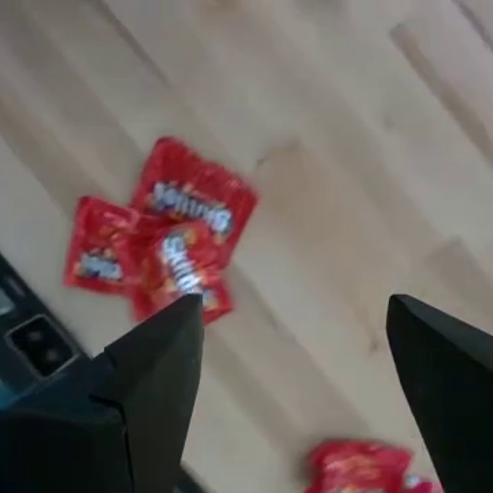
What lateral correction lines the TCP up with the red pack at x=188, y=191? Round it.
left 0.07 m
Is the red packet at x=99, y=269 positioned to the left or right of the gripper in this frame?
left
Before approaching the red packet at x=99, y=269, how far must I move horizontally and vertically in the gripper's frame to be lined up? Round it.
left 0.13 m, down 0.08 m
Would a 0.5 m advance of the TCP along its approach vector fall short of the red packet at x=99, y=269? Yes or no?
no
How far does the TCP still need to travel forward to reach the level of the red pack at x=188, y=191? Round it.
0.21 m
